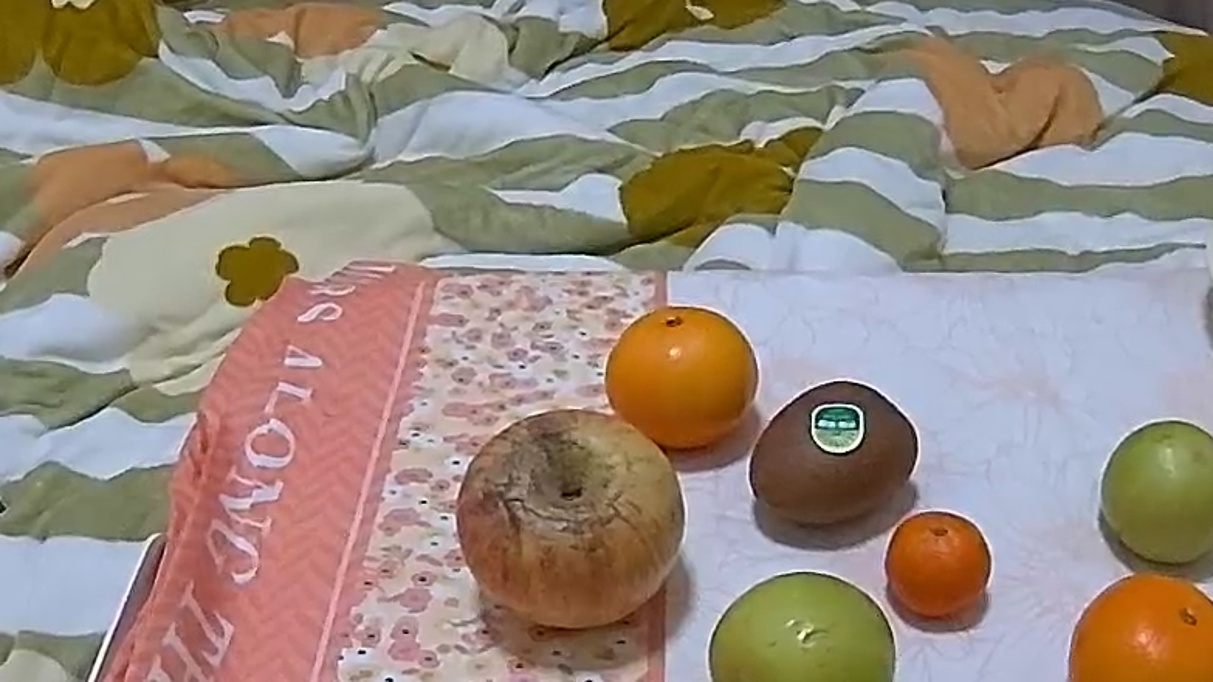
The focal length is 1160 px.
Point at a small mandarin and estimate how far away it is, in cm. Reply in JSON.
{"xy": [938, 561], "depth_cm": 36.9}
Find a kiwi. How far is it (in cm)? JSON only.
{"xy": [832, 453], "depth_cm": 39.3}
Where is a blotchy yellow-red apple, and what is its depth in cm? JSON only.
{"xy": [572, 520], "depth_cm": 34.9}
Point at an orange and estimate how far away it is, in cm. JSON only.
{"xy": [680, 377], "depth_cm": 42.7}
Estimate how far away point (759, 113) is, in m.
1.056
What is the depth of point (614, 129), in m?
1.077
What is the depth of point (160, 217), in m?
0.904
